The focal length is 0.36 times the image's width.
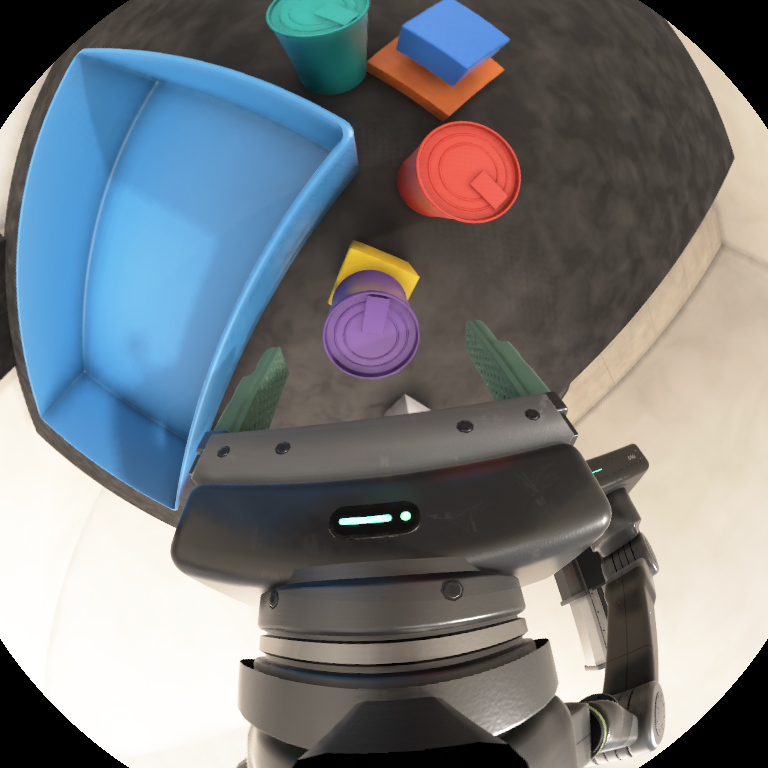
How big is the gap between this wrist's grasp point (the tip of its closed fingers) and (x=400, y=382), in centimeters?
18.2

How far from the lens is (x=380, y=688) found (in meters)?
0.021

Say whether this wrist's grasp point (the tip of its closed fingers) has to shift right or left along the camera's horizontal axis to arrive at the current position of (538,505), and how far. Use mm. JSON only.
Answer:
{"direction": "right", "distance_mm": 39}

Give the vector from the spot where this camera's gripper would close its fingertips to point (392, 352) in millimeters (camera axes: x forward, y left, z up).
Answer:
(20, -12, -1)

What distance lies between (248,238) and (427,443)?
0.857 feet

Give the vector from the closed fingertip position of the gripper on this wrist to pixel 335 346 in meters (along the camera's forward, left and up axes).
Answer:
(0.015, 0.025, 0.002)

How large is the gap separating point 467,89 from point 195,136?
10.08 inches

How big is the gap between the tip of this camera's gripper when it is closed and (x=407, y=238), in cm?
14.5

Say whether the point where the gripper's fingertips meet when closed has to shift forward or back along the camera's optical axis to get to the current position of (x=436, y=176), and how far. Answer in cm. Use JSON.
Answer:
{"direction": "back", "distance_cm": 2.9}

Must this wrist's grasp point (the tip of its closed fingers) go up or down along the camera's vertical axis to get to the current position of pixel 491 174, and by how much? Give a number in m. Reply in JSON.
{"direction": "up", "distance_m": 0.110}

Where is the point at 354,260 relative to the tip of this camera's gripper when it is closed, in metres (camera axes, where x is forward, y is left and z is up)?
(0.034, 0.016, 0.072)

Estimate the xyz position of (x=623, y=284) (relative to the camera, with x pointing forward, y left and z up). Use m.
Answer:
(0.267, -0.333, 0.138)

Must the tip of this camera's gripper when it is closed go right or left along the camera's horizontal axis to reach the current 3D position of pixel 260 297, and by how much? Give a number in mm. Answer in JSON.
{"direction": "left", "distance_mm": 87}

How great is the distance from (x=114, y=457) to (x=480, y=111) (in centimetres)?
61.2

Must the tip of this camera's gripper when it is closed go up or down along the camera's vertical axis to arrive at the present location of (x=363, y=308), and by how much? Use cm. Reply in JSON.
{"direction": "up", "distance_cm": 2.4}

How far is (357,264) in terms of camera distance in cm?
19.9

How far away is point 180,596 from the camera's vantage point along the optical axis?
3.412 ft

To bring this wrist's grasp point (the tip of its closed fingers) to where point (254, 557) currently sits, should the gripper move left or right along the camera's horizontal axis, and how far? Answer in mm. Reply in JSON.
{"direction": "left", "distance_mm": 21}

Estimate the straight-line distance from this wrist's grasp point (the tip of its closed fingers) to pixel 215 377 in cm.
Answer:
12.3

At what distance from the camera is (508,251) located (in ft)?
0.820
